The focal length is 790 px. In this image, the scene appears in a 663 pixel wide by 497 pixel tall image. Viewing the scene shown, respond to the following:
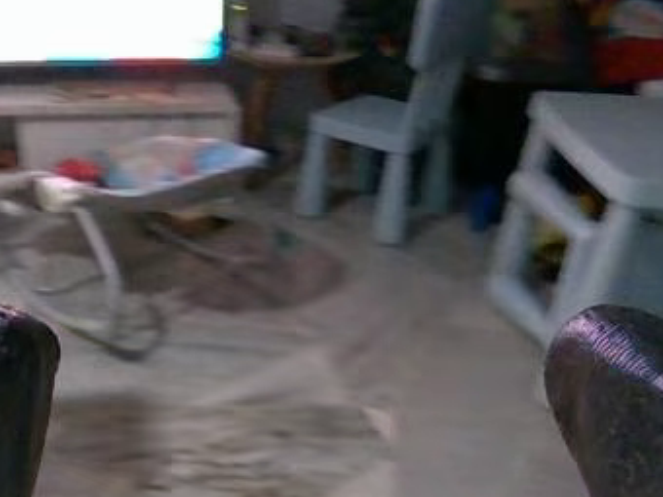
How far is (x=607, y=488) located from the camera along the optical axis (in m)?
0.092

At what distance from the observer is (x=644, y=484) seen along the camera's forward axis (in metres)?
0.084

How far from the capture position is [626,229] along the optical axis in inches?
53.10

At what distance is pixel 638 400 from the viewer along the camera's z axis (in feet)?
0.282

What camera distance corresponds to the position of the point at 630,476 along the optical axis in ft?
0.284

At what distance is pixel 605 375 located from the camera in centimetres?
9.2
